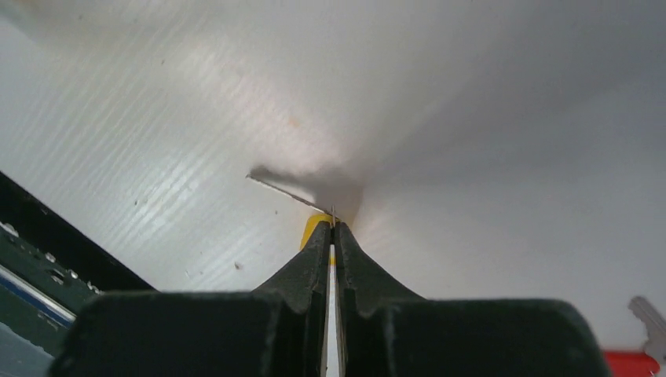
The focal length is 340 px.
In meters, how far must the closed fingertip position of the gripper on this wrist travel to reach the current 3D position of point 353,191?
0.024

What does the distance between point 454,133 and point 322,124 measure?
0.056 metres

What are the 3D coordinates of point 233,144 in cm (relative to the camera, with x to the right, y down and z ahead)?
(-4.9, -2.1, 16.2)

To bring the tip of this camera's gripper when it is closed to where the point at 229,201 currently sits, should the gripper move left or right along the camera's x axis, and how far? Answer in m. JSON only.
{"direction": "left", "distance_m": 0.055}

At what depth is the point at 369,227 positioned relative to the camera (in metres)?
0.173

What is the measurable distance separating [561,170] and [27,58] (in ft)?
0.808

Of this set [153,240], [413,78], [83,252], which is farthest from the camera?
[83,252]

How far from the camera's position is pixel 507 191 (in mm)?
150

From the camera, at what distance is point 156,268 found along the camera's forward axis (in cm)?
21.8

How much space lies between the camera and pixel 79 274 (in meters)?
0.236

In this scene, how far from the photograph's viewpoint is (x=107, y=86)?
157mm

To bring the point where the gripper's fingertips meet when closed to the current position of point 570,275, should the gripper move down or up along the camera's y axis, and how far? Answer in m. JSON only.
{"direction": "down", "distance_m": 0.026}

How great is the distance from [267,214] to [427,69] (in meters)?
0.106

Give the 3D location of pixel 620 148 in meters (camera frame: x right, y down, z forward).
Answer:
(0.113, -0.016, 0.133)

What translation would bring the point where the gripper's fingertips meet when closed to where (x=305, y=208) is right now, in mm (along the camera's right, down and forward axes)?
(-14, -7, 25)

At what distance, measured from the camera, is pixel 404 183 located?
0.157m

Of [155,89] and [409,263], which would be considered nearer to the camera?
[155,89]

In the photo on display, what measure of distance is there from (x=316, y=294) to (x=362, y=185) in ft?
0.303

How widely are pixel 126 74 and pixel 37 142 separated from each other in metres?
0.078

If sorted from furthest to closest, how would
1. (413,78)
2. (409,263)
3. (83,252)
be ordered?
(83,252)
(409,263)
(413,78)

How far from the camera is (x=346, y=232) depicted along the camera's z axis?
0.125m

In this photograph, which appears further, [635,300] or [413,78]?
[635,300]

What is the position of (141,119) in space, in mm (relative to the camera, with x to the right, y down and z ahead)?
(-95, -34, 163)

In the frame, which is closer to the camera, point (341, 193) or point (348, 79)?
point (348, 79)

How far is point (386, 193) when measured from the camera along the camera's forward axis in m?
0.161

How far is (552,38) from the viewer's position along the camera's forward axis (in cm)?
11.8
